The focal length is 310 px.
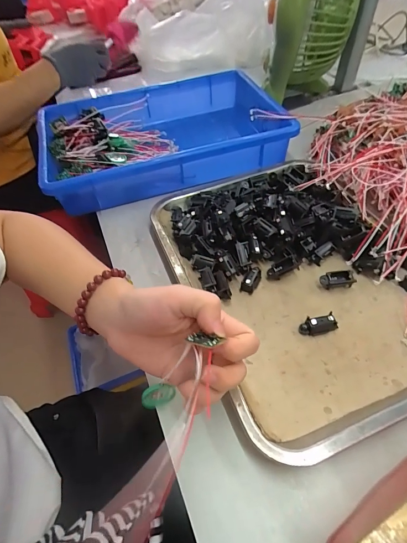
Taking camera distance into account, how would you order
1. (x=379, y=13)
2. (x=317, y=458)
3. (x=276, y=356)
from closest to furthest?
(x=317, y=458), (x=276, y=356), (x=379, y=13)

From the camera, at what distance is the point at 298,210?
359 millimetres

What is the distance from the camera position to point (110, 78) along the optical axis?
756 millimetres

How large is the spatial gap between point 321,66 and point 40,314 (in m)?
1.237

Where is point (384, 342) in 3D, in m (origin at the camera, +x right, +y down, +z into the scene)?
(0.174, 0.069, 0.289)

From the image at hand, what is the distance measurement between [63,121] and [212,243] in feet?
1.125

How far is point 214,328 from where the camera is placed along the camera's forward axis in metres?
0.212

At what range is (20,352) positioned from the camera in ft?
3.710

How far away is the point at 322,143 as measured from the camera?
43.9cm

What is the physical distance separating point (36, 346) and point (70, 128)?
0.951m

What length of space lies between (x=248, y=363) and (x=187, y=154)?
0.284 m

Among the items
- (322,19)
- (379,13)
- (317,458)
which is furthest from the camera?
(379,13)

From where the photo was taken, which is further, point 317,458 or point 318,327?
point 318,327

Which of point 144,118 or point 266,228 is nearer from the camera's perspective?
point 266,228

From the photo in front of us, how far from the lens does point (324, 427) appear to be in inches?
9.65

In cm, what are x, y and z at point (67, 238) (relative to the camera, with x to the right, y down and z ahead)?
(-14.2, -3.4, 32.6)

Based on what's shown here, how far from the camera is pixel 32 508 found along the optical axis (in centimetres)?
28.1

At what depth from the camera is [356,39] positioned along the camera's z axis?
1.932 feet

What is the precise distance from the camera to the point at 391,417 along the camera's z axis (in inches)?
9.12

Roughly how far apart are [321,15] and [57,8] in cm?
101.6

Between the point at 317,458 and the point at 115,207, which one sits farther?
the point at 115,207

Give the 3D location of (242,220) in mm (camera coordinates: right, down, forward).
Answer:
(46, -60, 365)

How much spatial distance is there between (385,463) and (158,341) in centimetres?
20.2
